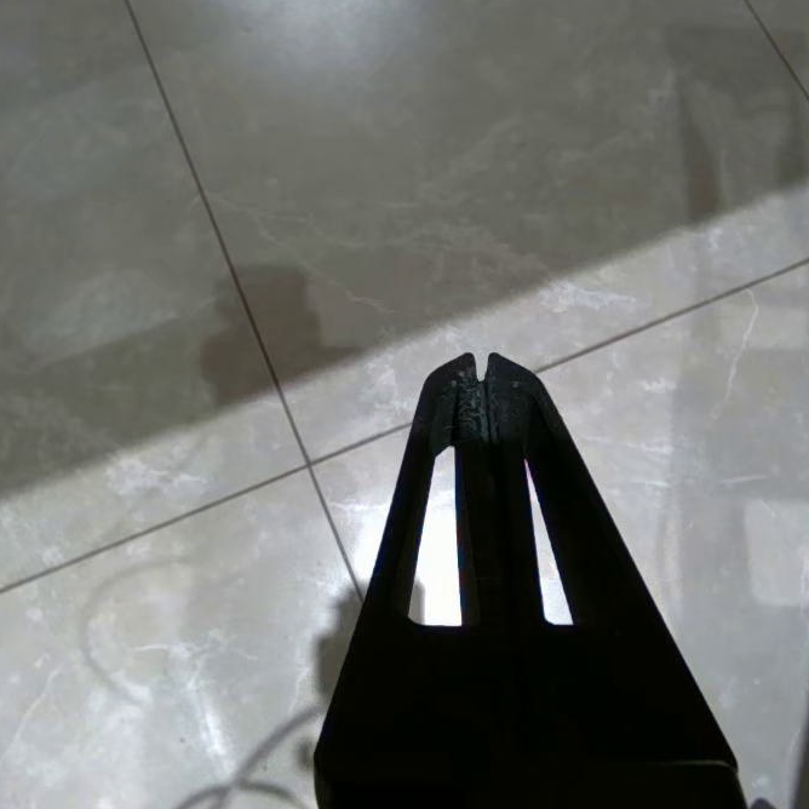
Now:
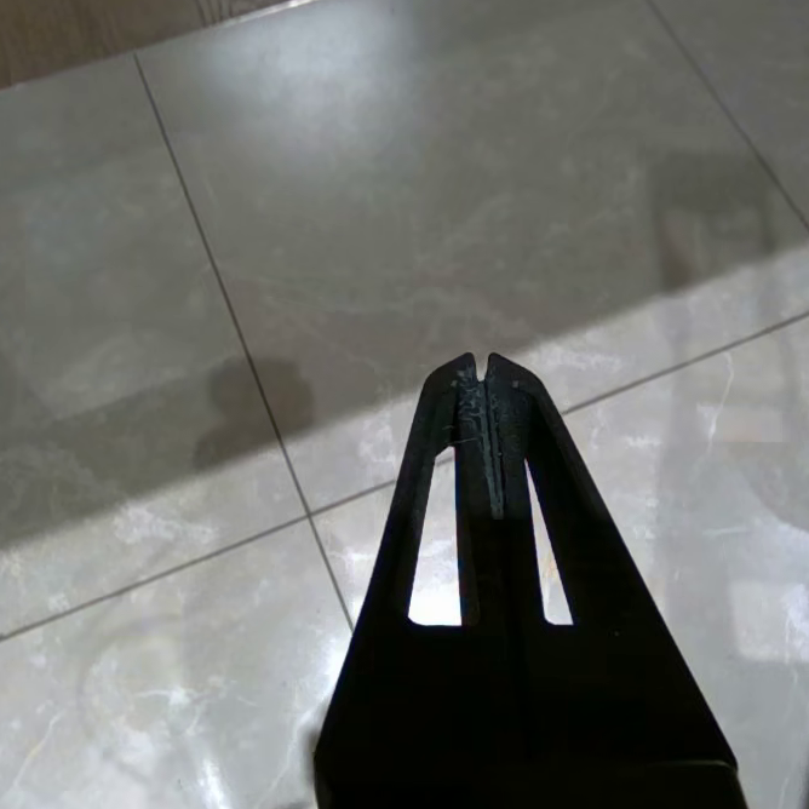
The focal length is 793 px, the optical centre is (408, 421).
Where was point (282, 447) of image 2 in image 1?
[280, 394]
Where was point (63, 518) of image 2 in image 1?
[54, 469]
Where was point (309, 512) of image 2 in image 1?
[309, 462]
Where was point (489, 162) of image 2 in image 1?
[499, 81]
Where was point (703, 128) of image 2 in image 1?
[731, 41]
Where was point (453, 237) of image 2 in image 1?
[459, 165]
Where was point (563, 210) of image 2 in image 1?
[578, 133]
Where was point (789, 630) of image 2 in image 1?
[804, 582]
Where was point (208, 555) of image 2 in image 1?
[205, 506]
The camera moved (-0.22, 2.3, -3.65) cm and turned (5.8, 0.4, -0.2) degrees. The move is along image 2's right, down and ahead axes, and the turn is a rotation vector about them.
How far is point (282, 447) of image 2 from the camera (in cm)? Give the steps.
Match in image 1: (280, 394)
Lens distortion: small
With the camera's turn undone = (280, 394) rotated by (-5.8, -0.4, 0.2) degrees = (274, 474)
Parallax in y = 474 - 447 = 27 px
Pixels from centre = 474 - 421 = 53 px
Depth = (focal length × move down - pixels from centre × move ahead) / parallax = (793 × 2.3 - 53 × (-3.65)) / 27 = (1823.9 - (-193.45)) / 27 = 2017.35 / 27 = 74.7 cm
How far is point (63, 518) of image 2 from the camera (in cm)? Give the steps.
Match in image 1: (54, 469)
Lens distortion: small
With the camera's turn undone = (54, 469) rotated by (-5.8, -0.4, 0.2) degrees = (43, 549)
Parallax in y = 549 - 518 = 31 px
Pixels from centre = 549 - 421 = 128 px
Depth = (focal length × move down - pixels from centre × move ahead) / parallax = (793 × 2.3 - 128 × (-3.65)) / 31 = (1823.9 - (-467.2)) / 31 = 2291.1 / 31 = 73.9 cm
